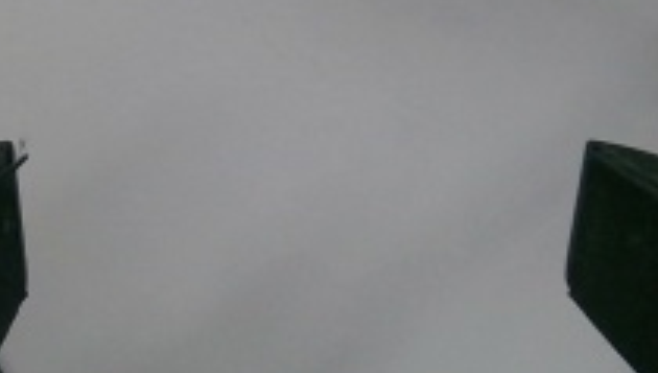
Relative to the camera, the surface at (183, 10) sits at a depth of 11.0 inches.
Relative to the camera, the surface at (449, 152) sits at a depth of 9.8 inches.
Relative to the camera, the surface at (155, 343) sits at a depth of 7.5 inches.
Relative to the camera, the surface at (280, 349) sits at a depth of 7.6 inches.
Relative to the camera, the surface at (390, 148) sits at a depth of 9.7 inches.
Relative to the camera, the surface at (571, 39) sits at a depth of 11.6 inches.
